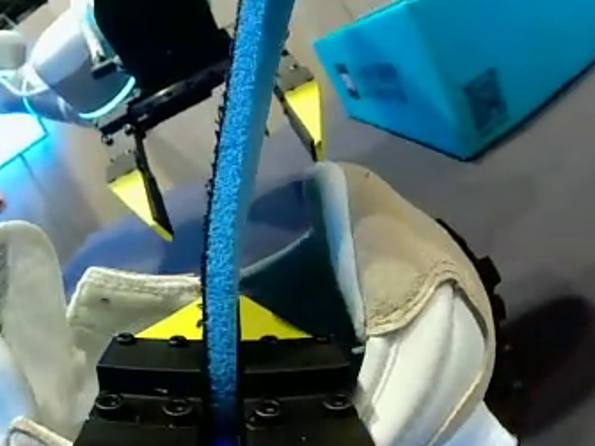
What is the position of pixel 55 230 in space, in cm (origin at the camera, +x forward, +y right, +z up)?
(185.6, -138.8, -8.6)

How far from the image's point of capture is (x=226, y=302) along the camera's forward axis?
80 mm

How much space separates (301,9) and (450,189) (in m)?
1.55

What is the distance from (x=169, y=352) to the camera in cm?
8.3

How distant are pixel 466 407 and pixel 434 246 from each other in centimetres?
4.7

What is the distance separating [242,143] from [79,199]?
214.0 centimetres

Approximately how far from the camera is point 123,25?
18.3 centimetres

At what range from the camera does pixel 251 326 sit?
98 millimetres

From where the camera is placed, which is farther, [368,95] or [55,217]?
[55,217]

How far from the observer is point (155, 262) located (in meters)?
0.47

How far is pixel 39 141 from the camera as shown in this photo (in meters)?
1.64

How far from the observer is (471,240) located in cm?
22.1

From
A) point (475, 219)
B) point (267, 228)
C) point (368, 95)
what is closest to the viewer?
point (475, 219)

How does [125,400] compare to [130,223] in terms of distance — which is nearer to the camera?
[125,400]

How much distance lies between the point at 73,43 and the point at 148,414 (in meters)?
0.36

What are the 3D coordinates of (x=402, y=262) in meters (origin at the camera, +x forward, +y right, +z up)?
(0.091, 0.026, -0.010)

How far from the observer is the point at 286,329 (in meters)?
0.10

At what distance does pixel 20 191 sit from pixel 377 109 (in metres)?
2.07

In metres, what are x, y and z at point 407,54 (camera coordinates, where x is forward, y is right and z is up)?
(0.291, 0.101, 0.140)

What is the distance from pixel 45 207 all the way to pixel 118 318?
2135mm

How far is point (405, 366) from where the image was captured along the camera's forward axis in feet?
0.27

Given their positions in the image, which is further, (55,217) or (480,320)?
(55,217)

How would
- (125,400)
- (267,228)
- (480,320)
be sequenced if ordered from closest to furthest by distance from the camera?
(125,400)
(480,320)
(267,228)
